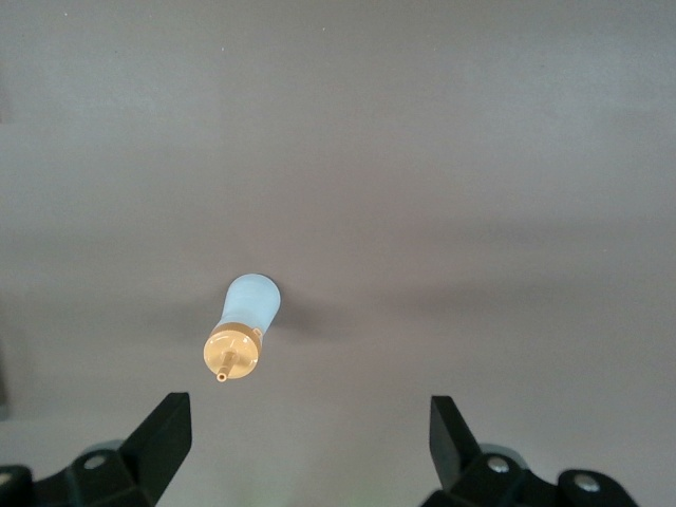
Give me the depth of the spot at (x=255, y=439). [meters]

0.605

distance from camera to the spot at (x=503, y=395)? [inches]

23.5

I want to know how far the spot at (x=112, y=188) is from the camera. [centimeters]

50.4

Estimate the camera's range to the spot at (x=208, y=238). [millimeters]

524

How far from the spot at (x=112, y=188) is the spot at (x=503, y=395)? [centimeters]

60.4

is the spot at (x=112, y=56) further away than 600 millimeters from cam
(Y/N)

N

